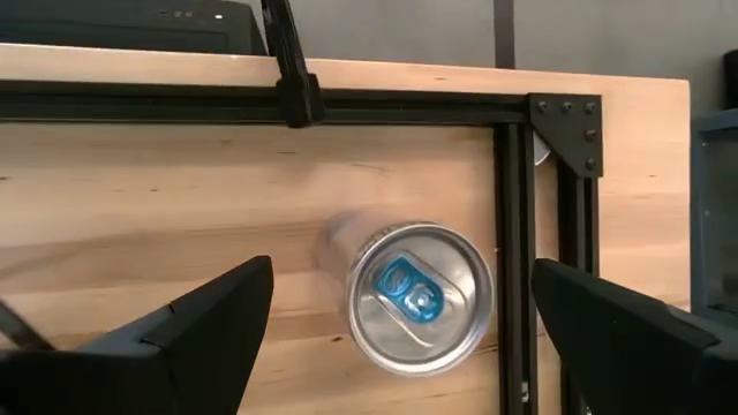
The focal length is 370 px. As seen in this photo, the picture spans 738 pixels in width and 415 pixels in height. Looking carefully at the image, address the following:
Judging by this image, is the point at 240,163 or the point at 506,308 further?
the point at 506,308

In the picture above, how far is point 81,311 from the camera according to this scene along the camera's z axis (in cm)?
21.8

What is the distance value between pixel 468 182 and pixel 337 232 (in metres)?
0.102

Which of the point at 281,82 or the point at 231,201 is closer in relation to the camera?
the point at 281,82

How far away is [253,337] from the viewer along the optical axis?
0.091 m

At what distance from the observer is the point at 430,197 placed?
0.266 m

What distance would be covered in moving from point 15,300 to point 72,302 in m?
0.027

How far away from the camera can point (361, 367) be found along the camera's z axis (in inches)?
10.15

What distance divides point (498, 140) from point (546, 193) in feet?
0.190

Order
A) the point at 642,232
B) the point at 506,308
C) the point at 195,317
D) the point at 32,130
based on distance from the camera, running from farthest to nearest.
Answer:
the point at 642,232 → the point at 506,308 → the point at 32,130 → the point at 195,317

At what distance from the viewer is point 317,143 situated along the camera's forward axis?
24.7cm

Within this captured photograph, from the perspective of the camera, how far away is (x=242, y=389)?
87 millimetres

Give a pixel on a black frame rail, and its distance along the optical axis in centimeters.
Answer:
(513, 232), 26.8 centimeters

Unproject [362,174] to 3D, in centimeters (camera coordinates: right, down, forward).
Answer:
(-0.9, -2.2, 25.5)

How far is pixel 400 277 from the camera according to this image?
6.44 inches

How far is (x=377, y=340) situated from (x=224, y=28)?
22.8 centimetres

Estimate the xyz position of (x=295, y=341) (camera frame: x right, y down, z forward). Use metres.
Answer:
(-0.053, 0.089, 0.247)

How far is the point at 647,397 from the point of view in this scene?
0.223 feet
